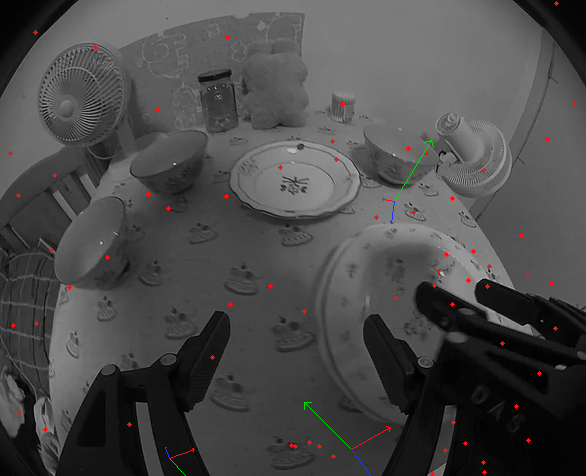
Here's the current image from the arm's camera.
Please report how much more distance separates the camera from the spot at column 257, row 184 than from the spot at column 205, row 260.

around 6.3 cm

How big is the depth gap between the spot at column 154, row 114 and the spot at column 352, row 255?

around 19.5 cm

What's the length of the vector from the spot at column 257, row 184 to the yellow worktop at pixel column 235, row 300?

around 17.1 cm

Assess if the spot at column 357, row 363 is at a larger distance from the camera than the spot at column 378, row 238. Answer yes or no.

no

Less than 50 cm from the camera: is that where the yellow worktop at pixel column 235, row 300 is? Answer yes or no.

yes

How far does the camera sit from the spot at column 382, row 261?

around 21.1 cm

